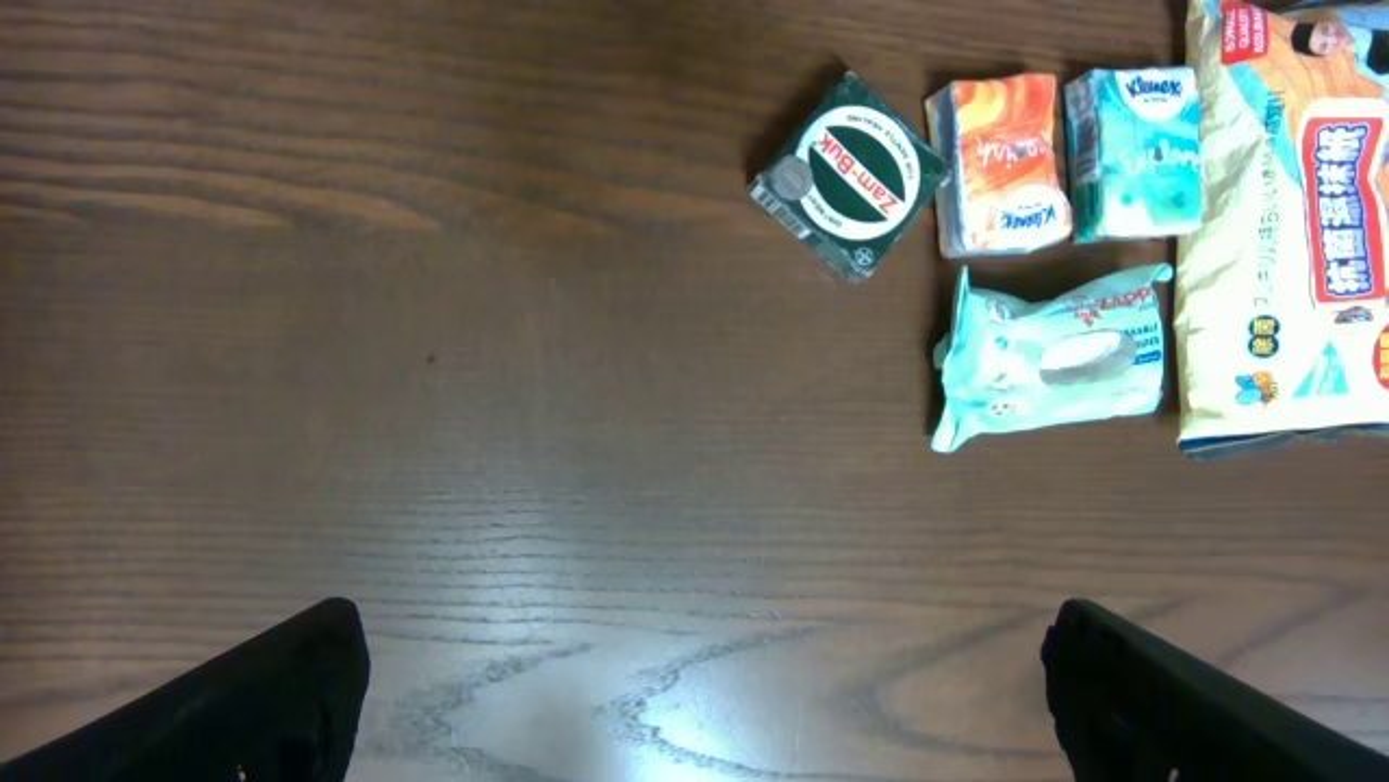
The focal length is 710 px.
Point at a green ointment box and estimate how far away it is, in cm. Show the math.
Position in the image: (851, 181)
Edge pixels: (801, 238), (902, 122)
Apparent span = sqrt((902 - 801)^2 + (238 - 122)^2) = 154 px
Physical span: about 6.4 cm
Distance = focal length * physical span / apparent span = 710 * 6.4 / 154 = 29.5 cm
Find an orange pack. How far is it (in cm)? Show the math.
Position in the image: (990, 118)
Edge pixels: (990, 82), (1008, 250)
Apparent span = sqrt((1008 - 990)^2 + (250 - 82)^2) = 169 px
Physical span: about 7.2 cm
Distance = focal length * physical span / apparent span = 710 * 7.2 / 169 = 30.2 cm
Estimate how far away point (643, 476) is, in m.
0.31
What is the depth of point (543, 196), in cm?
30.1
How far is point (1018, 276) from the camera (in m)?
0.33
